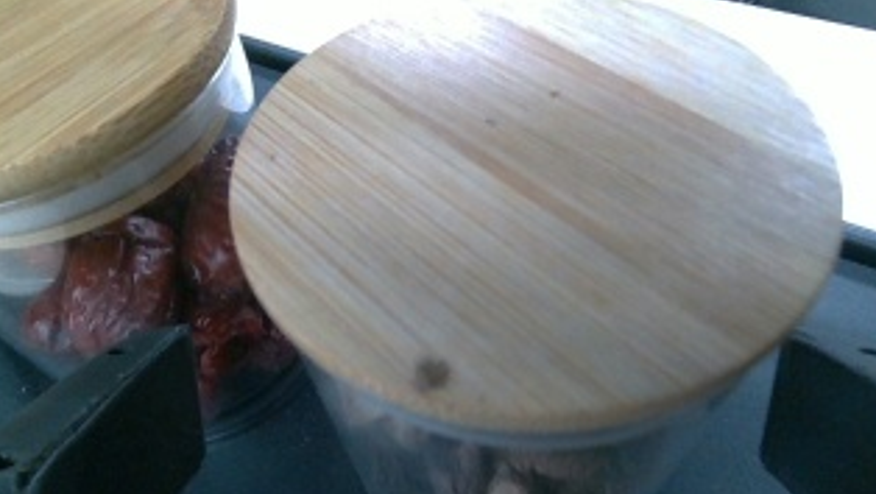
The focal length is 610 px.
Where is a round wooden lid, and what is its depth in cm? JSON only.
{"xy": [537, 219], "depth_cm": 6.4}
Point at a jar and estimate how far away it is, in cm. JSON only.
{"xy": [46, 93], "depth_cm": 8.0}
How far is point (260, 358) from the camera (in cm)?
13.4
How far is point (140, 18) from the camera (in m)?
0.089
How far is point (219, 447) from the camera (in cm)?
14.4
